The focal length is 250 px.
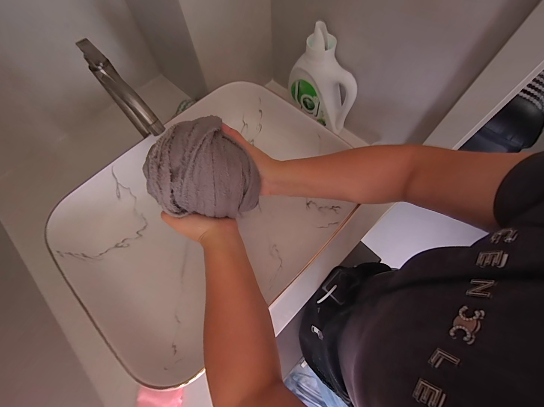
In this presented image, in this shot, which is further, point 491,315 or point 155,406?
point 155,406

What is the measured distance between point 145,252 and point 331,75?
20.12 inches

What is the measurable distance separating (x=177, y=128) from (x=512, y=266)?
390 mm

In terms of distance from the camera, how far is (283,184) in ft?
1.314

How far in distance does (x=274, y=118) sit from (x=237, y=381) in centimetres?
49.0

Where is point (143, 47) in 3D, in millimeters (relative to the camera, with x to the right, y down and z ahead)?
(-347, -421, 667)

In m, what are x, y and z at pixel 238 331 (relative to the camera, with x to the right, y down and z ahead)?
(-0.039, 0.149, 0.289)

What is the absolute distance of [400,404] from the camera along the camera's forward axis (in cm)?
20.0

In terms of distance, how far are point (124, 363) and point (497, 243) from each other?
0.459m

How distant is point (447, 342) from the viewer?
8.01 inches

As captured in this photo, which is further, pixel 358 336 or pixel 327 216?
pixel 327 216

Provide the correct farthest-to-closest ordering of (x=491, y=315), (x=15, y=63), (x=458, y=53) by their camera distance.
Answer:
(x=15, y=63), (x=458, y=53), (x=491, y=315)

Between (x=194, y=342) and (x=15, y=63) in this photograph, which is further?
(x=15, y=63)

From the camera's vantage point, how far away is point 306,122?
517mm

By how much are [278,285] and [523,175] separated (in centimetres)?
35.5

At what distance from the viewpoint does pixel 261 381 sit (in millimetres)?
262

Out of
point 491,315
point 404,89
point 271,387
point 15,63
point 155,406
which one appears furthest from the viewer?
point 15,63

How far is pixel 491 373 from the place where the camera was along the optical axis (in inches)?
6.48

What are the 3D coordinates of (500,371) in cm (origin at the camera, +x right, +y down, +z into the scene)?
(14.9, 11.0, 16.2)

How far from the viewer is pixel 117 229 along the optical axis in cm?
50.8

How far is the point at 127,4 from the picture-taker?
587 millimetres

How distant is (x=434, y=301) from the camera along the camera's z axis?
0.240m

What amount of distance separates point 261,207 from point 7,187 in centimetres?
65.7
